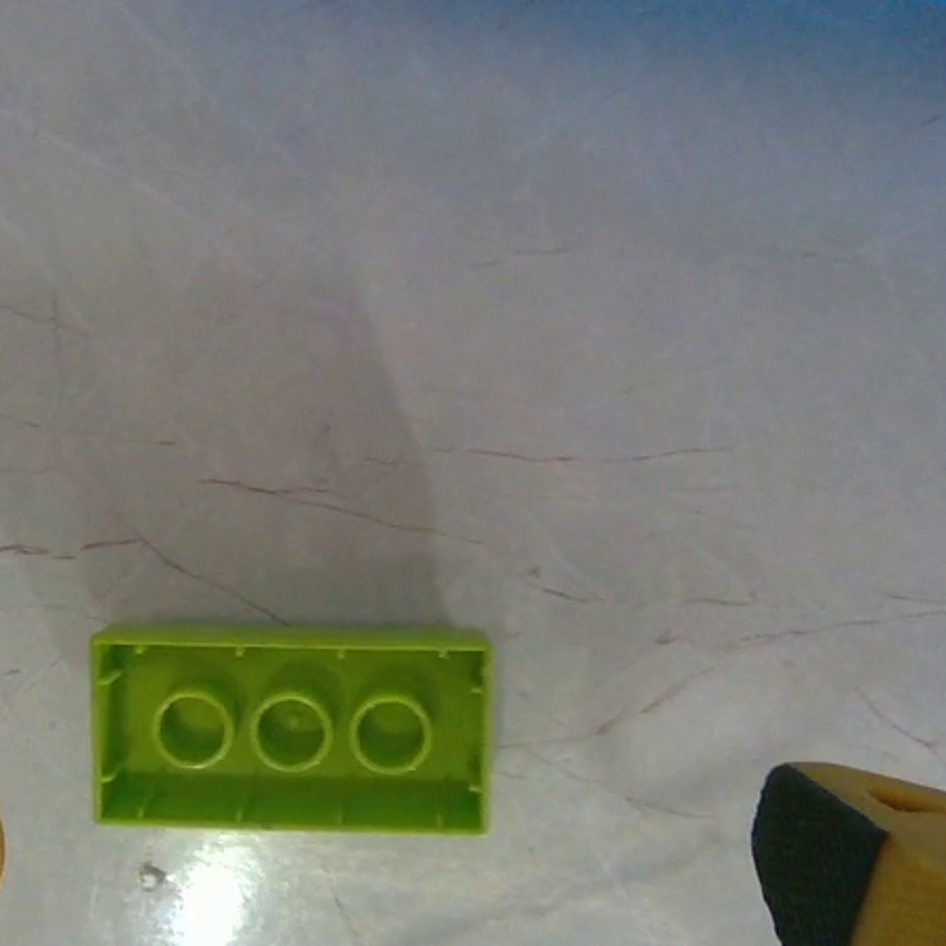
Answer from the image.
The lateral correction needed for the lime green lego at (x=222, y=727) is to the left.
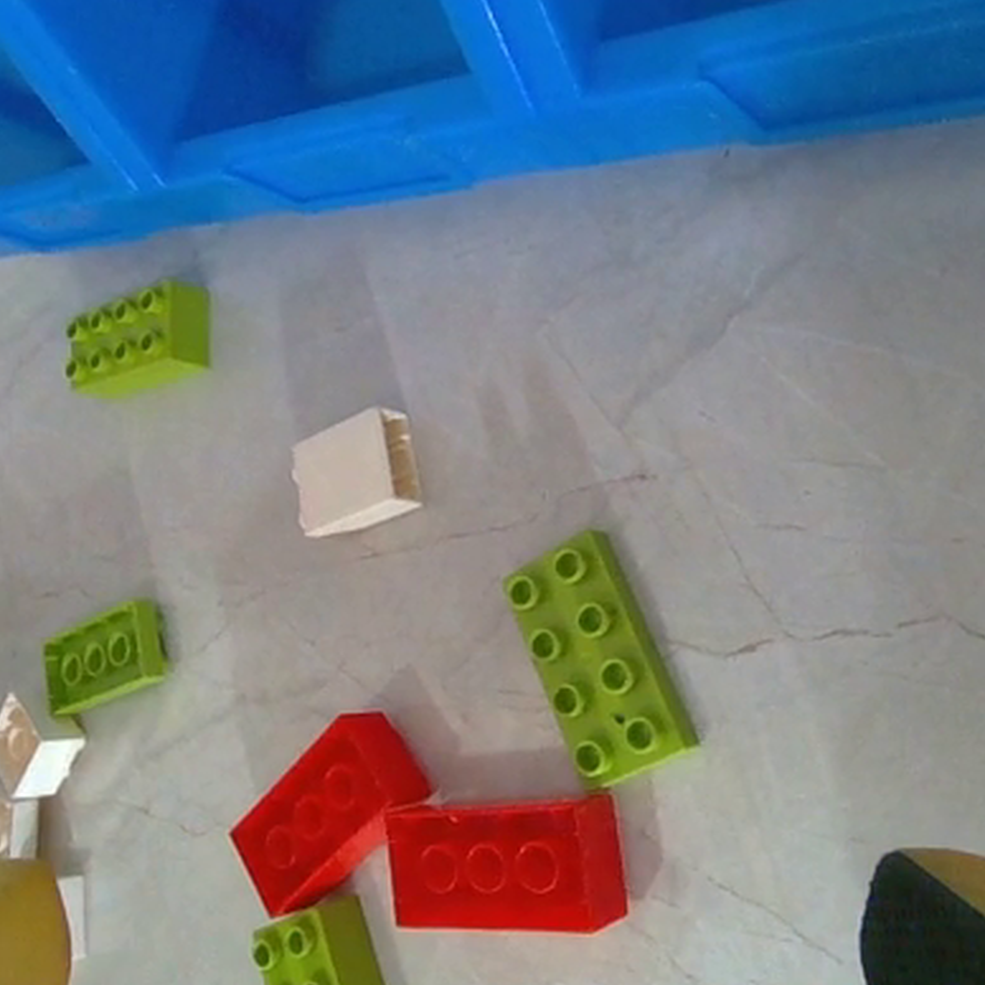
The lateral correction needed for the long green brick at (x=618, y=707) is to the right.
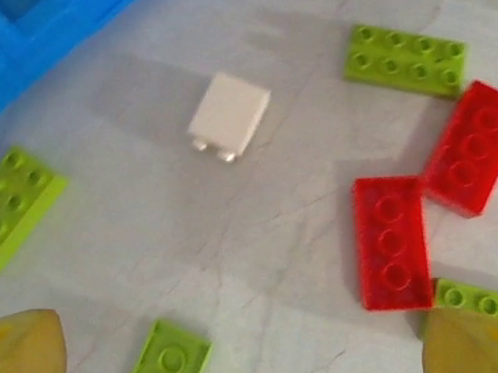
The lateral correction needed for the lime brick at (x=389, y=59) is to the right.
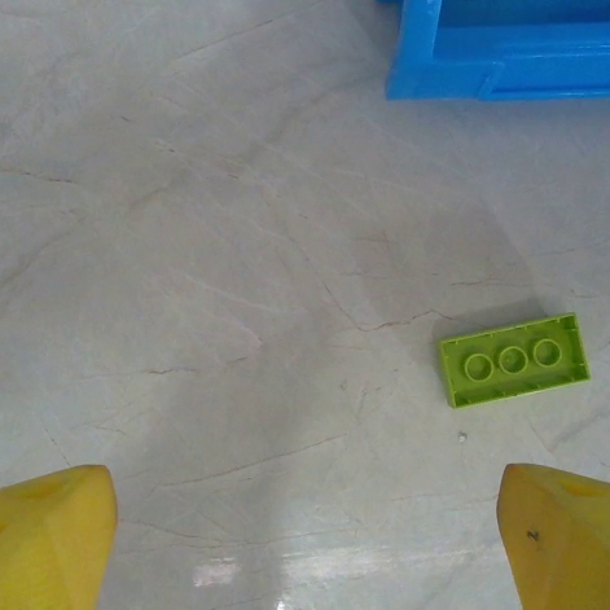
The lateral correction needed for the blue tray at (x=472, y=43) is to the right.
